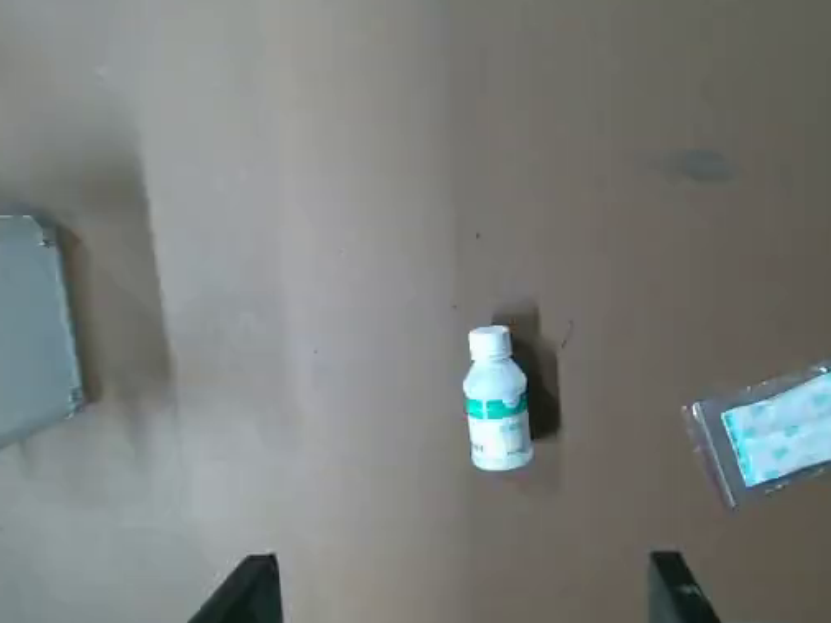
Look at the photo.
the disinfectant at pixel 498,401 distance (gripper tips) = 28.8 cm
